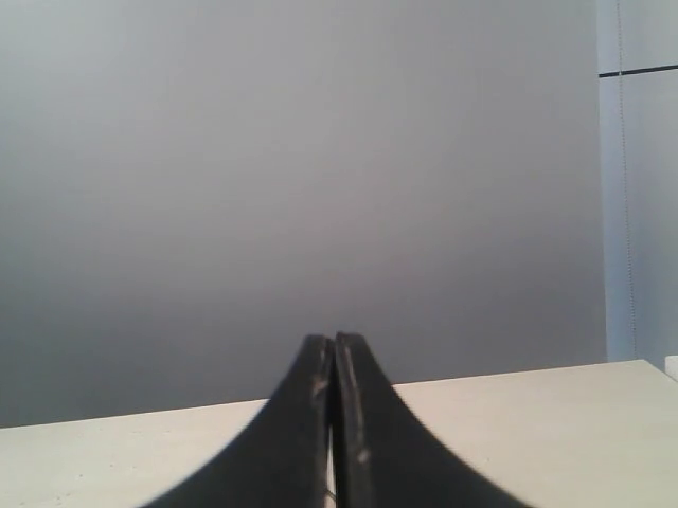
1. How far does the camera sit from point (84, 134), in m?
It's 0.861m away.
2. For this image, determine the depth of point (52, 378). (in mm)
919mm.
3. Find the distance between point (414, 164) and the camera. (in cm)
About 88.5cm.
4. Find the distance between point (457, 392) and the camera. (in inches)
Roughly 26.8in.
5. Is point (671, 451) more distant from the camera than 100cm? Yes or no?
No
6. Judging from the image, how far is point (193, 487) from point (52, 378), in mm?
Around 1007mm, point to point.
